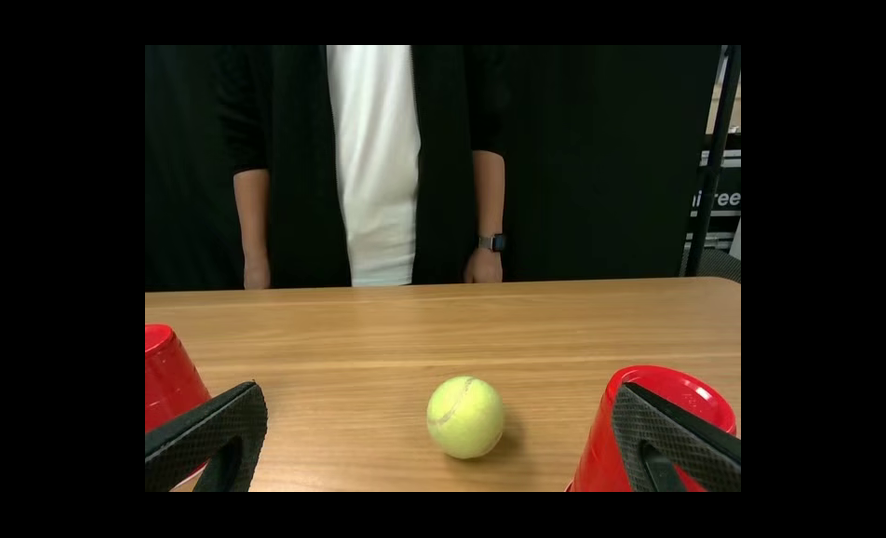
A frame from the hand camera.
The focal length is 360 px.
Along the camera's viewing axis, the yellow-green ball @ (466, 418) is 0.28m out.
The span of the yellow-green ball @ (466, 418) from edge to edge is 0.06m.
